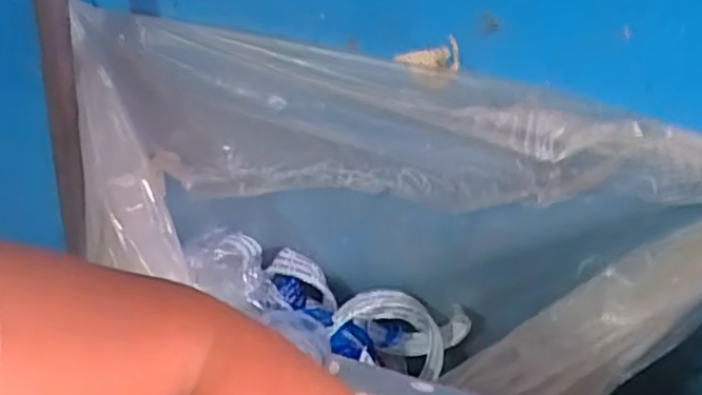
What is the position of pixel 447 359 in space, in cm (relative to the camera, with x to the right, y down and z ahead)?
(11.2, 18.6, 80.4)

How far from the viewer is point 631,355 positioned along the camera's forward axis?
0.581 meters

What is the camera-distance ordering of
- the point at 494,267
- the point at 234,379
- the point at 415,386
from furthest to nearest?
1. the point at 494,267
2. the point at 415,386
3. the point at 234,379

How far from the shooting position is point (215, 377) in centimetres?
30.9

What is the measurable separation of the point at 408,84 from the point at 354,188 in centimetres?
14.2

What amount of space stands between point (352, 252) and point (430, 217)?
12.7 cm

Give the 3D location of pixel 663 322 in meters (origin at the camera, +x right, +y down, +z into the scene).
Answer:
(0.255, 0.102, 0.558)

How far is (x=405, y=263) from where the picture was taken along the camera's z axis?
755 mm

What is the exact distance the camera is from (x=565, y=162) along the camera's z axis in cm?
56.1

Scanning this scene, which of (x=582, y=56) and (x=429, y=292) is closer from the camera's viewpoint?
(x=582, y=56)

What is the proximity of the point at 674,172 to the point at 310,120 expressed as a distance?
305 mm

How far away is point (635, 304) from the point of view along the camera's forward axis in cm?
57.1

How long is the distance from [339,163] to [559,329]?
251 mm

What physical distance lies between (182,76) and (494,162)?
11.49 inches

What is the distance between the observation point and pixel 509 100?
0.561 meters

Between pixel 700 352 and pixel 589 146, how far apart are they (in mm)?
280

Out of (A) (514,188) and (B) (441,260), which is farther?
(B) (441,260)

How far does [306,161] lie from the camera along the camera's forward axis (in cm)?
69.1

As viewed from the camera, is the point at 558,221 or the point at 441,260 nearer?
the point at 558,221

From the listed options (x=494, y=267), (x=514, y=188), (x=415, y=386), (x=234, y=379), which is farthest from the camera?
(x=494, y=267)

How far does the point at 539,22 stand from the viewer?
539mm

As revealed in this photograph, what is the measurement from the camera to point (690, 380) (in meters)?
0.720

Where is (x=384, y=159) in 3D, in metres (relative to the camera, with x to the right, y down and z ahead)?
(0.031, -0.034, 0.634)
